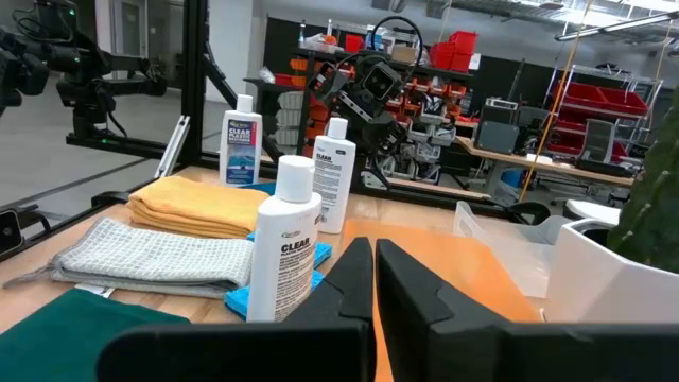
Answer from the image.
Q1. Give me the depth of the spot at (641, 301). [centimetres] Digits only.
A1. 26.9

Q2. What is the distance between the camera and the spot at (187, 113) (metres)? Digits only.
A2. 0.700

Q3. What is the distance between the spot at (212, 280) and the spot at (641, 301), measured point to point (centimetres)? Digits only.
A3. 37.6

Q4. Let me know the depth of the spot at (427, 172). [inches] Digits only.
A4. 89.4

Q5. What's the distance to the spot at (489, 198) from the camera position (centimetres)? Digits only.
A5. 80.6

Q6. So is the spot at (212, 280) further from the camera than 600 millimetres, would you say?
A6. No

